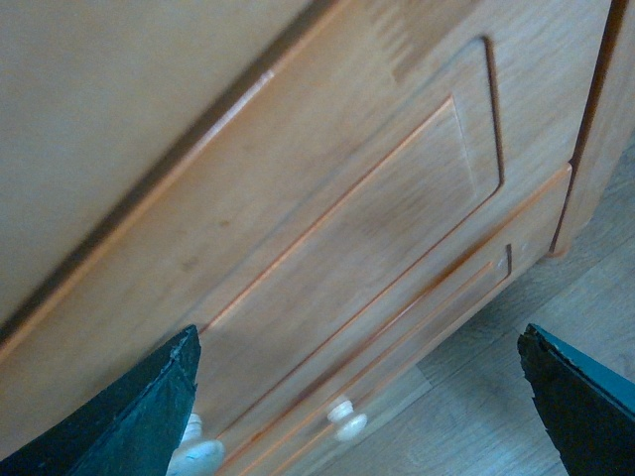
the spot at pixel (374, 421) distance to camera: 429 mm
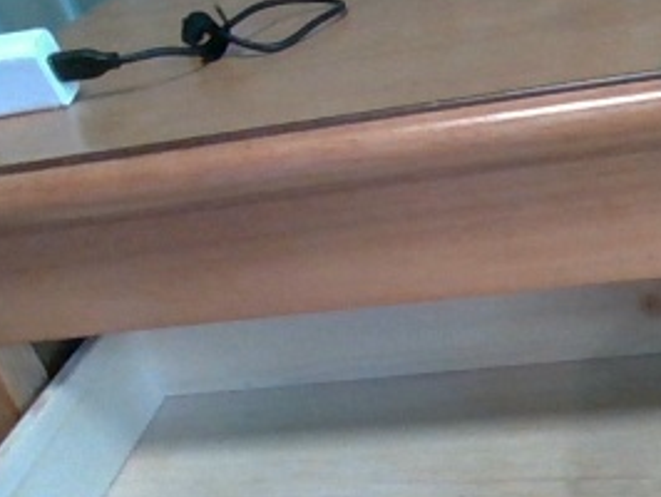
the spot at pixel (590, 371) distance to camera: 545 mm
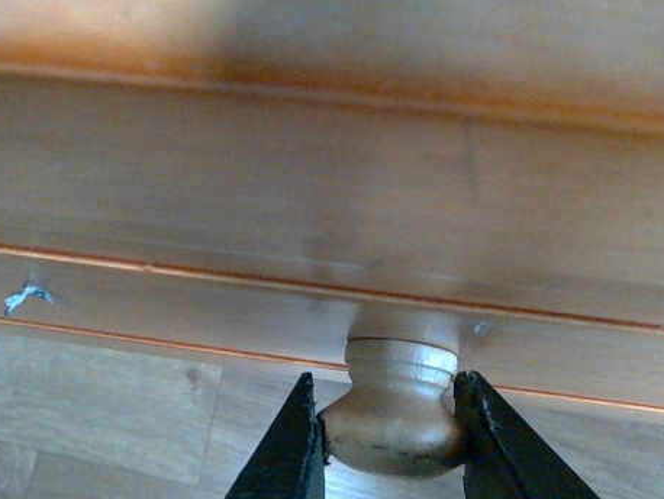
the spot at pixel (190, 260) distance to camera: 77 mm
